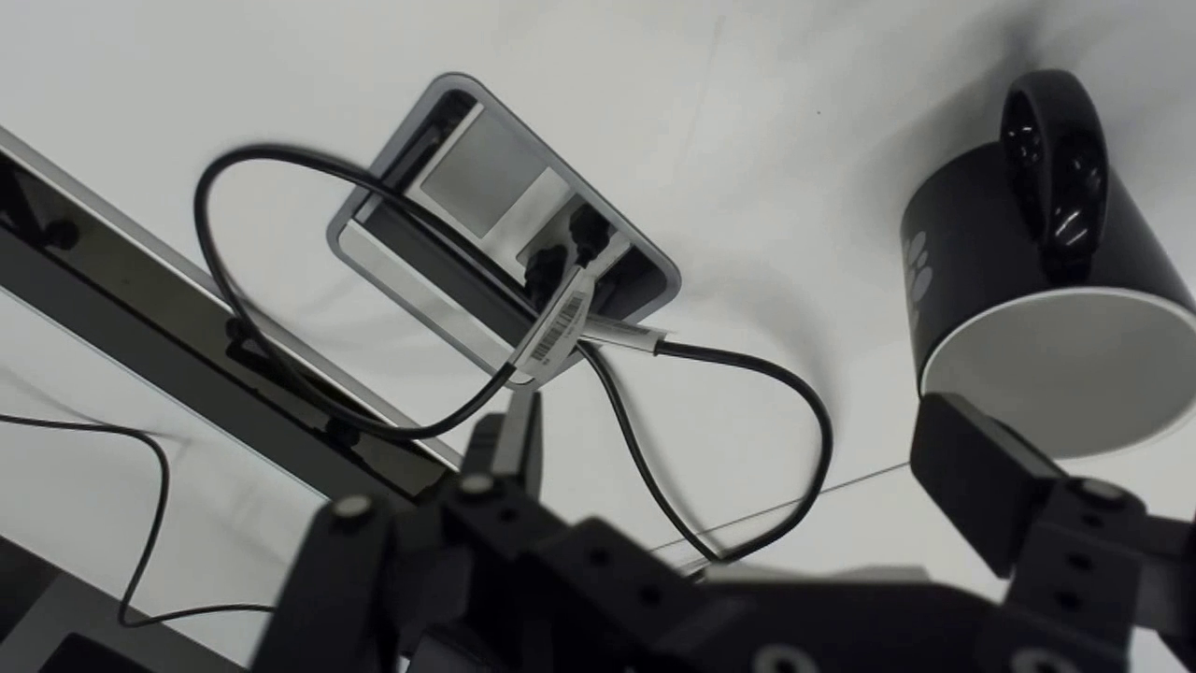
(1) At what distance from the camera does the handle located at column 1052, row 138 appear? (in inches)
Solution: 8.2 in
